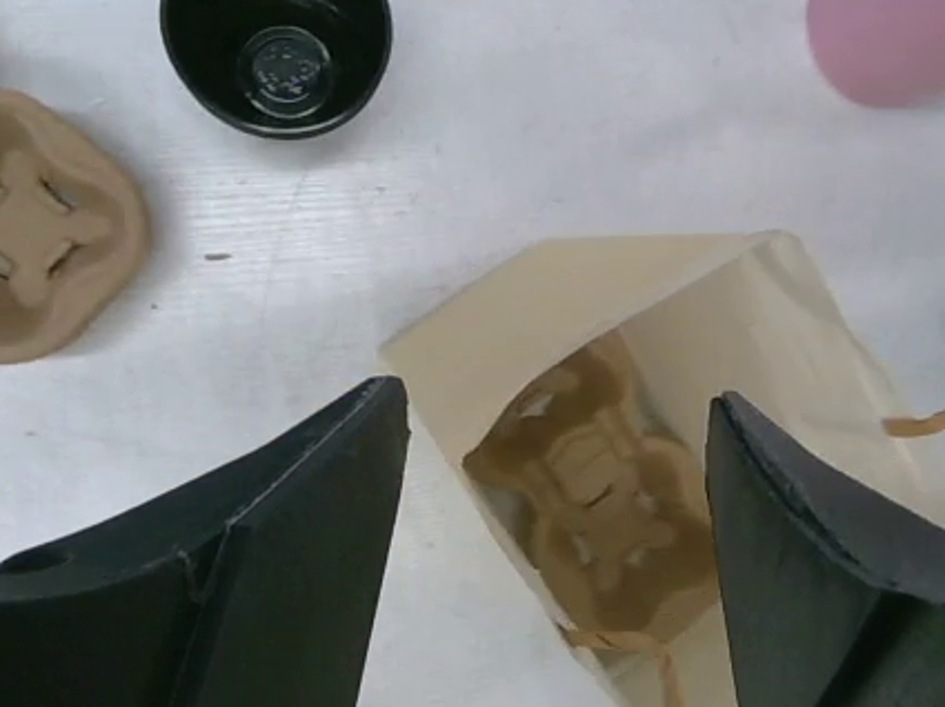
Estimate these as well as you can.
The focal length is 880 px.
Should someone push the black cup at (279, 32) leftward, as the camera sees it, to bring it within the gripper's reach? no
If this photo were printed on thin paper and viewed from the printed side, on which side would the black cup be: right or left? left
